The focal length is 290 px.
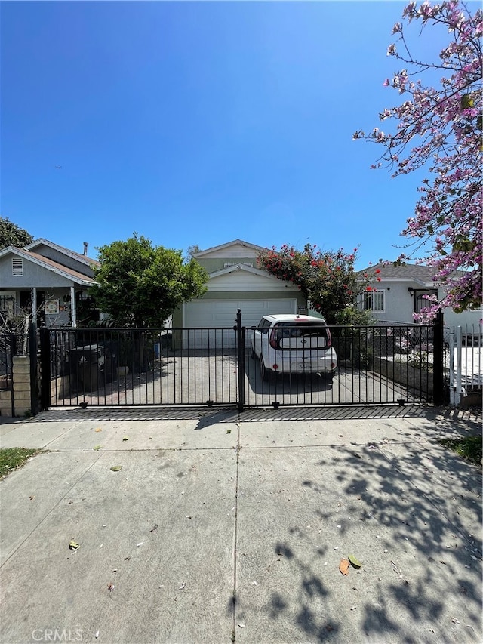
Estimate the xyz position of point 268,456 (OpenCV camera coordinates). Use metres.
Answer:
(0.34, 1.70, 3.67)

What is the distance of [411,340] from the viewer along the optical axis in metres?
6.89

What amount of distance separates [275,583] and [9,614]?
1.69 m

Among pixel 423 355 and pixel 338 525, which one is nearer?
pixel 338 525

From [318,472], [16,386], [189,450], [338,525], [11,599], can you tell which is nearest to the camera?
[11,599]

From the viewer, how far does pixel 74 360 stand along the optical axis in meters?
6.80

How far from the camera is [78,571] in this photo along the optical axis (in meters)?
2.09

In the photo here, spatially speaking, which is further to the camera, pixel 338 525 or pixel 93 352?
pixel 93 352

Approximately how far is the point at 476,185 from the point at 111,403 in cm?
692

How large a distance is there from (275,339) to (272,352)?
1.13 feet

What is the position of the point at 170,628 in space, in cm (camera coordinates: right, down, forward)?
(-42, 180, 170)

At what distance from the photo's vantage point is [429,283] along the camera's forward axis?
14000 millimetres

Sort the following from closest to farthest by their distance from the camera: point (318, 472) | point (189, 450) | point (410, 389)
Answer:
point (318, 472)
point (189, 450)
point (410, 389)

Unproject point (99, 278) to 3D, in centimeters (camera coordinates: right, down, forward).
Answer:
(-416, -128, 848)

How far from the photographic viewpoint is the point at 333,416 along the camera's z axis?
500 cm

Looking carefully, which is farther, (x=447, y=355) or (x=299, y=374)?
(x=299, y=374)

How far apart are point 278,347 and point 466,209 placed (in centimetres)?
411

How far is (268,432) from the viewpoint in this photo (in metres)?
4.42

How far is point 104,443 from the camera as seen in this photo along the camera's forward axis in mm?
4137

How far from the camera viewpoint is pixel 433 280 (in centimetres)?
445

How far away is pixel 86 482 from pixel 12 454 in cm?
139

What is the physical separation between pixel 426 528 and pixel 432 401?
3.77 meters

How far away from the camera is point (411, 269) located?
16703 millimetres
